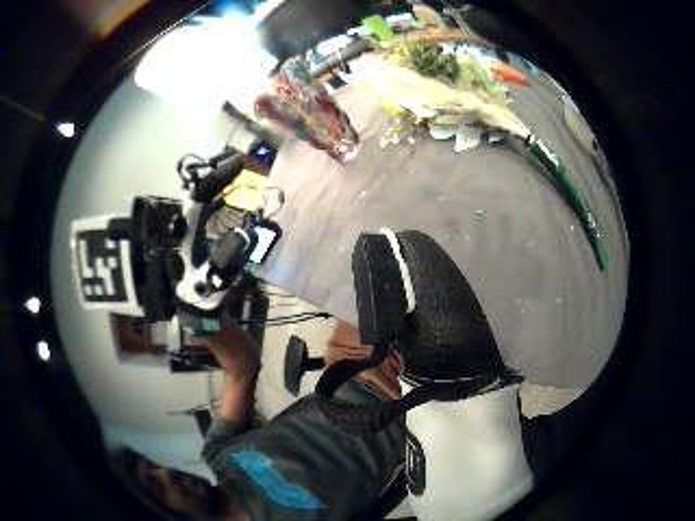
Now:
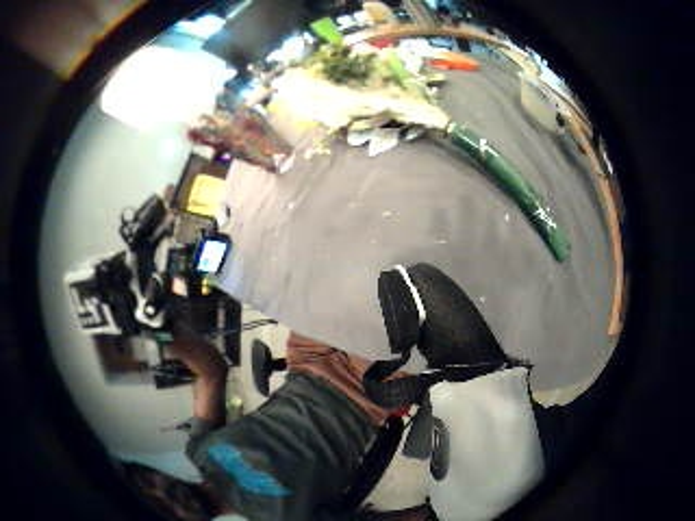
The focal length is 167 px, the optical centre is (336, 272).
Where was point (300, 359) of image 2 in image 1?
[341, 359]
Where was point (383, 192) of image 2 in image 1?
[473, 188]
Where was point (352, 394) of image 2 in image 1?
hidden
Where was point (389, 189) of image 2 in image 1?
[479, 187]
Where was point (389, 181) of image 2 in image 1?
[478, 178]
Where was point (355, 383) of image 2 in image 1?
hidden
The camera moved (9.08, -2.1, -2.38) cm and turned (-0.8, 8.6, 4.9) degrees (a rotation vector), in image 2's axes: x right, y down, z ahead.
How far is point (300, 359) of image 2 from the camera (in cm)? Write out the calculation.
Same point in image 1: (341, 359)
Lens distortion: too large to triangulate
Depth ≈ 49.8 cm
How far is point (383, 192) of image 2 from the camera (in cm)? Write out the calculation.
Same point in image 1: (473, 188)
Lens distortion: too large to triangulate
Depth ≈ 23.7 cm
